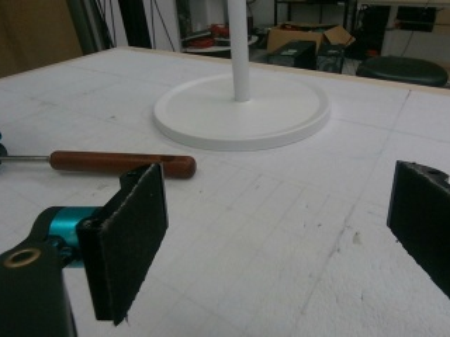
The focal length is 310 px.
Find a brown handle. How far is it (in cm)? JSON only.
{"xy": [66, 160], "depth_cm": 25.8}
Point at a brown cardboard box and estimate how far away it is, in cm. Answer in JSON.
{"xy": [336, 35], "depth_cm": 254.6}
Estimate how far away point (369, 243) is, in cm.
19.2
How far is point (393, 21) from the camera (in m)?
1.751
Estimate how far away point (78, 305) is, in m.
0.164
